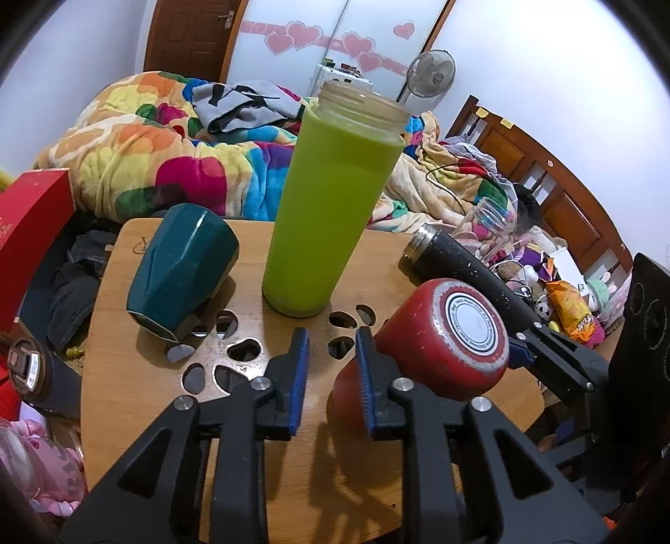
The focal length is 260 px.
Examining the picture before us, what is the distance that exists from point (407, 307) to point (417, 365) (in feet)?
0.082

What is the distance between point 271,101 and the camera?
611 millimetres

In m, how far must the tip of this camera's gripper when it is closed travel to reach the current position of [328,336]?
0.098

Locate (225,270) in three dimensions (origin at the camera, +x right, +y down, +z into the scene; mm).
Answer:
(-86, 0, 190)

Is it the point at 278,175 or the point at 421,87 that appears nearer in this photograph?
the point at 278,175

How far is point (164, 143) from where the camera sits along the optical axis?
347mm

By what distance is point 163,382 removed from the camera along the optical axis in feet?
0.481

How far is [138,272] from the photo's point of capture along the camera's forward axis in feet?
0.467

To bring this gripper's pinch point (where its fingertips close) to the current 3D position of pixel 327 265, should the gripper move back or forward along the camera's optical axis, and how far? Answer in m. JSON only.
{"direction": "forward", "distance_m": 0.055}

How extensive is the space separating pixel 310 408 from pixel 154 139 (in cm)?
48.7

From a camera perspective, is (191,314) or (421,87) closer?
(191,314)

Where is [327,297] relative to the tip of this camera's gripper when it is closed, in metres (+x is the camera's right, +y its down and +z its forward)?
(-0.007, -0.012, 0.094)

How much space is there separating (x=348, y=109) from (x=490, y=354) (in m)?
0.131

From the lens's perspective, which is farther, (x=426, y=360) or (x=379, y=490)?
(x=379, y=490)

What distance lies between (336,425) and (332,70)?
5.876 feet

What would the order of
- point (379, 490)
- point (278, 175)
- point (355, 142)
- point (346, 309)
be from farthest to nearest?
point (278, 175) → point (346, 309) → point (379, 490) → point (355, 142)

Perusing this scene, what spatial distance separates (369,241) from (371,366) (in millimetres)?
261

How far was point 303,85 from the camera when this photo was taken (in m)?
1.659

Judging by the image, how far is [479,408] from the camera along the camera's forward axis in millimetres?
64

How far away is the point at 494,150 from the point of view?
3.945 feet

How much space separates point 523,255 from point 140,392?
112.5cm

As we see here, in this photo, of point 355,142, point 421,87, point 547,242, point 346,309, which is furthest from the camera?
point 421,87

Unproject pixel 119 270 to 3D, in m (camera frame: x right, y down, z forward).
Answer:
(-0.209, 0.000, 0.185)

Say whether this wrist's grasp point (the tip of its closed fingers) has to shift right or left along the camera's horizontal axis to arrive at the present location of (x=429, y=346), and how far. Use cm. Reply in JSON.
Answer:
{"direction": "right", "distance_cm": 3.6}

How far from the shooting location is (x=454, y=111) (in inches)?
57.06

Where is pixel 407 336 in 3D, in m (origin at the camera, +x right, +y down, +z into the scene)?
(0.029, 0.026, 0.099)

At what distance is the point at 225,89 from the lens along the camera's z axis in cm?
55.2
